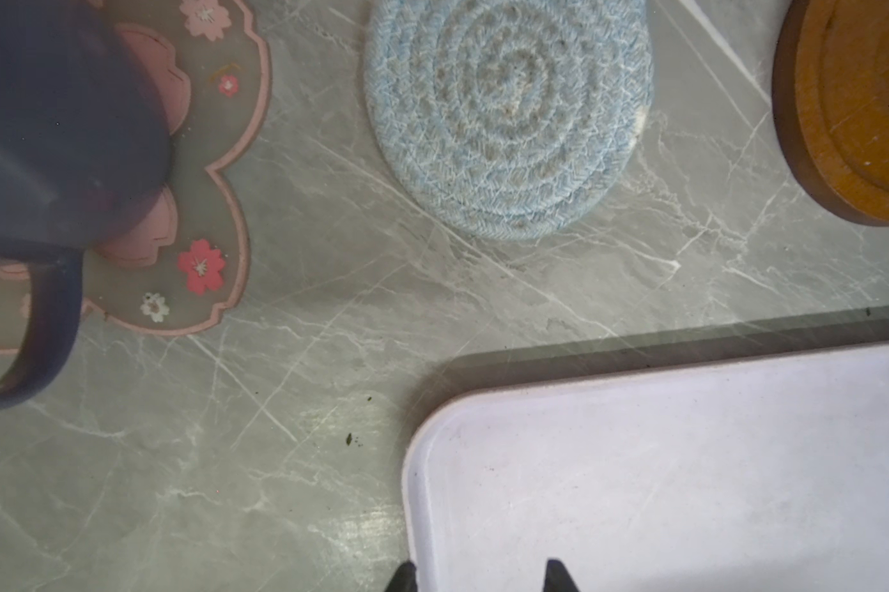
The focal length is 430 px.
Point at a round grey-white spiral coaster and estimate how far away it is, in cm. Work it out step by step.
Location: (507, 54)
Endpoints: (367, 102), (650, 102)
Span in pixels = 650 − 367 = 283 px
Physical span ≈ 10.3 cm
Distance from the camera = focal length × physical span ÷ span in pixels = 430 × 10.3 ÷ 283 = 15.7 cm
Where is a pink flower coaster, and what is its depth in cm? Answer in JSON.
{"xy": [166, 278], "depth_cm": 16.1}
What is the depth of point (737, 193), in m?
0.172
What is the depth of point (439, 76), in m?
0.152
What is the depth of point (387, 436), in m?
0.178
